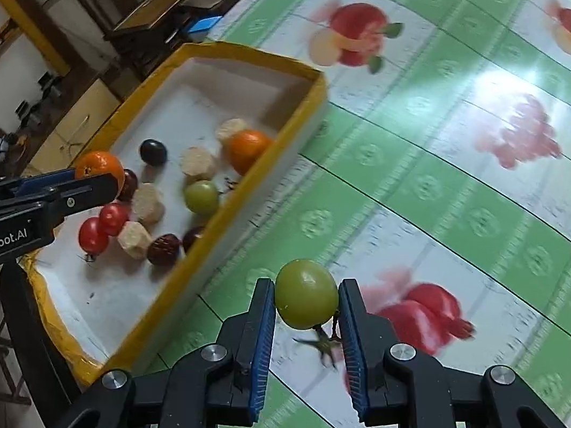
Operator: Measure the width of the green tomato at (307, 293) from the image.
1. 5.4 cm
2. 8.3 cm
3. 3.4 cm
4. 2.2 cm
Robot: 4. 2.2 cm
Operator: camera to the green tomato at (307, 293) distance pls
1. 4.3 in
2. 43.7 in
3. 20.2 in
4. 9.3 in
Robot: 1. 4.3 in
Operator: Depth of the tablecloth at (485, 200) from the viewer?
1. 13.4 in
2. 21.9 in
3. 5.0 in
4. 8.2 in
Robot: 4. 8.2 in
